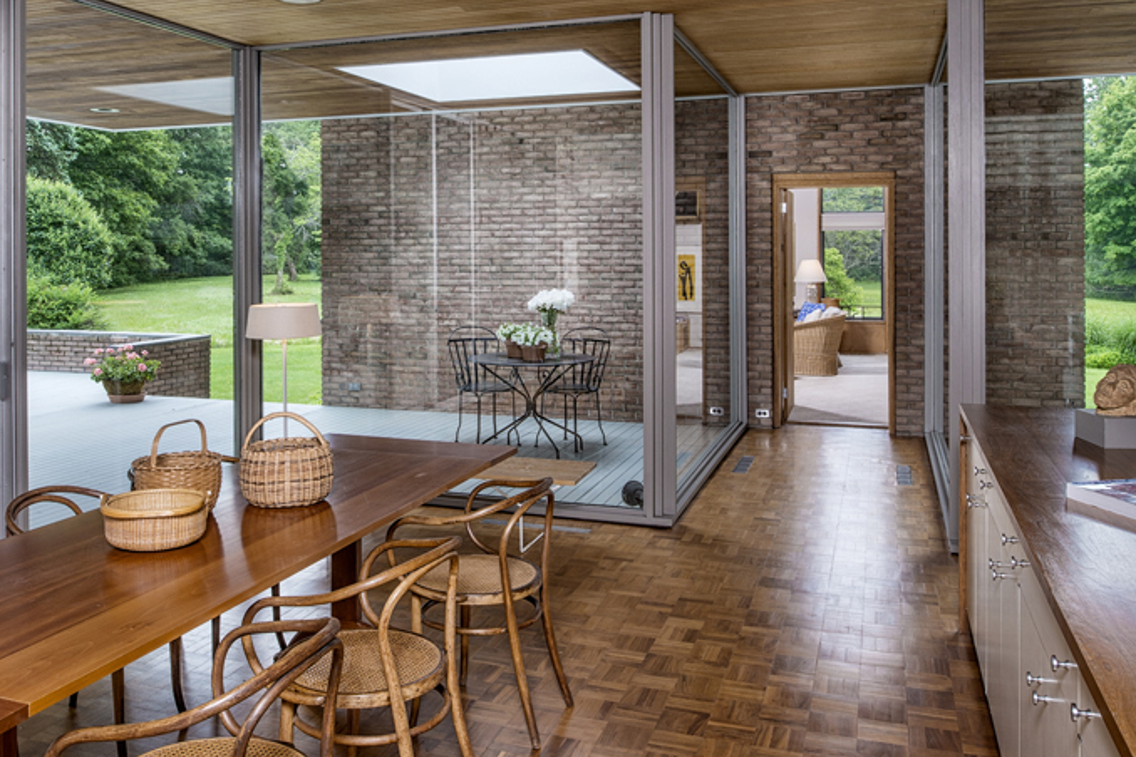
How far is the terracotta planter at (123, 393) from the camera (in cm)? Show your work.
Opposite edges: (102, 384), (145, 384)
Real size ≈ 22.3 cm
Size in pixels = 145 − 102 = 43 px
Focal length ≈ 1060 px
Distance from the camera = focal length × real size / size in pixels = 1060 × 22.3 / 43 = 549.7 cm
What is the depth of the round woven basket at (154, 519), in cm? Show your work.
Opposite edges: (103, 523), (207, 516)
Real size ≈ 25.9 cm
Size in pixels = √((207 − 103)² + (523 − 516)²) = 104 px
Distance from the camera = focal length × real size / size in pixels = 1060 × 25.9 / 104 = 264.0 cm
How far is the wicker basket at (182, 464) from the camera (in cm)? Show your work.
Opposite edges: (131, 462), (220, 485)
Real size ≈ 26.6 cm
Size in pixels = √((220 − 131)² + (485 − 462)²) = 92 px
Distance from the camera = focal length × real size / size in pixels = 1060 × 26.6 / 92 = 306.5 cm
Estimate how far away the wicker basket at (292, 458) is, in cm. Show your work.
Opposite edges: (286, 411), (286, 507)
Real size ≈ 27.7 cm
Size in pixels = 507 − 411 = 96 px
Distance from the camera = focal length × real size / size in pixels = 1060 × 27.7 / 96 = 305.9 cm
